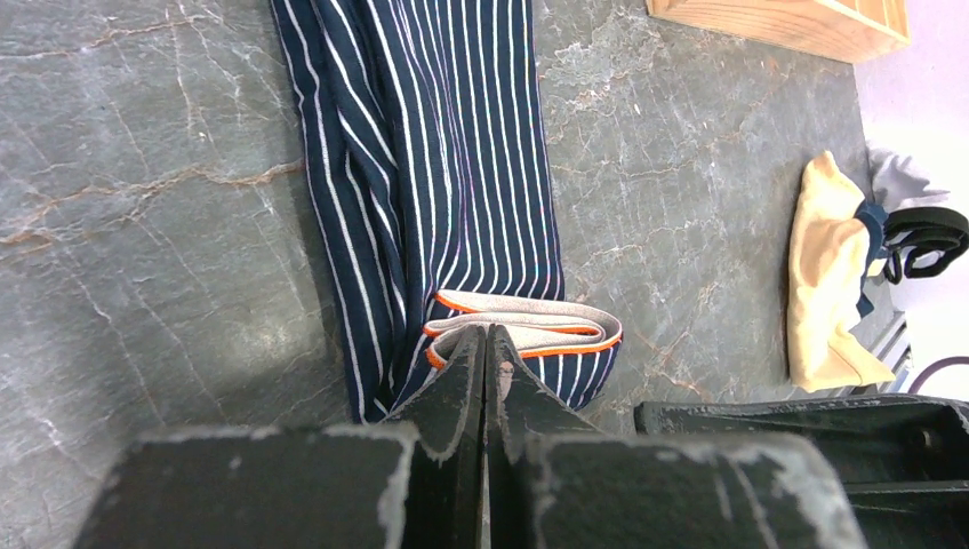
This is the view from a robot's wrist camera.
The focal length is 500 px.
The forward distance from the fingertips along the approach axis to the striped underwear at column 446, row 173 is 45 mm.
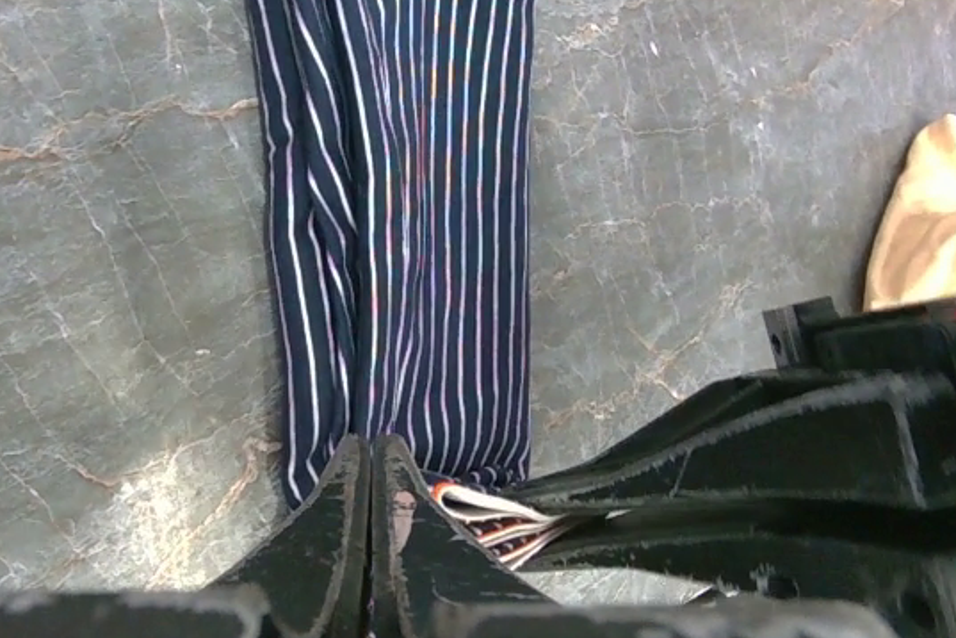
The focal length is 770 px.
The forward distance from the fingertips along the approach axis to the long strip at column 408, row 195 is 104 mm.
